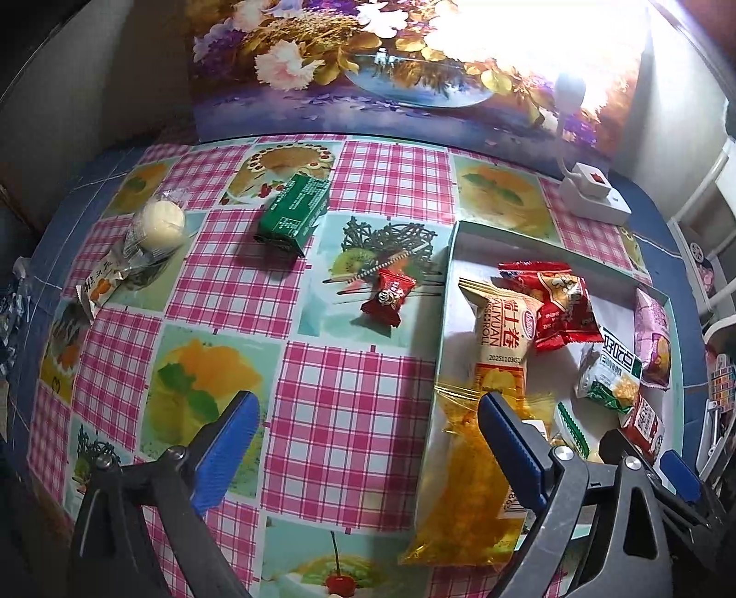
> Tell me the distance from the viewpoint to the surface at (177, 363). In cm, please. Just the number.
18.9
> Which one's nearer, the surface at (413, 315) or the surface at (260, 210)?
surface at (413, 315)
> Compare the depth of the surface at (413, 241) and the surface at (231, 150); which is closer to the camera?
surface at (413, 241)
